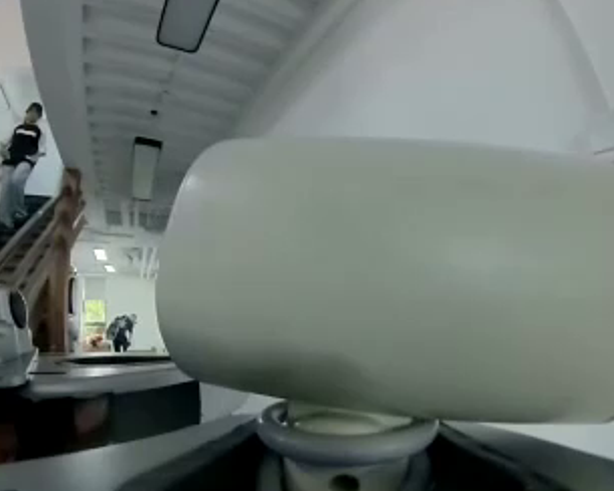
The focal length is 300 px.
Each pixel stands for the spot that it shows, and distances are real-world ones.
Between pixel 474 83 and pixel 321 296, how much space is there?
2.374ft

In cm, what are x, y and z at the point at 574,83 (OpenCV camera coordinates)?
(45.4, -29.7, 37.6)

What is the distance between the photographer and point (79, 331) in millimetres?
4459

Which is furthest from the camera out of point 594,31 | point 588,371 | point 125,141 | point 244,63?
point 125,141

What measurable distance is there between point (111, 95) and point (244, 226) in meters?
2.445

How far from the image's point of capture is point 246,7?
4.262 ft

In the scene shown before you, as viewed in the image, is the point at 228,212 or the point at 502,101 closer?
the point at 228,212

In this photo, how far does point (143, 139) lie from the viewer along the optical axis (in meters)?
1.994

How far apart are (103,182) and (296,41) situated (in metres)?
2.734

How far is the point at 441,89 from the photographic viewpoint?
0.644m

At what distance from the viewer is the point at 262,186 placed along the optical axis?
0.067m

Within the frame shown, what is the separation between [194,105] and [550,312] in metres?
2.390

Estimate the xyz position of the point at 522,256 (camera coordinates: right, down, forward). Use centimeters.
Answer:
(4.0, 0.2, 4.8)

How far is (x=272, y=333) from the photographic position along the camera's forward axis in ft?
0.203

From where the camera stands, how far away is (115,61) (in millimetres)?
1564

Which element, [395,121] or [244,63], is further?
[244,63]

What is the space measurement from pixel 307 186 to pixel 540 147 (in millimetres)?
578

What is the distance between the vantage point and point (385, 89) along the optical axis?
32.56 inches

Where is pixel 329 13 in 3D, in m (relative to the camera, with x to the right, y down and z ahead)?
(0.064, -1.033, 1.181)

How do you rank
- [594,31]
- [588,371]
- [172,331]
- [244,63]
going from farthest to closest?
[244,63] > [594,31] > [172,331] > [588,371]

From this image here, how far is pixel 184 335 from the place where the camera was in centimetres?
7.0

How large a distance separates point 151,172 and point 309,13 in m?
1.741

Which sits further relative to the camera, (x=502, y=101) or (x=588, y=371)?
(x=502, y=101)
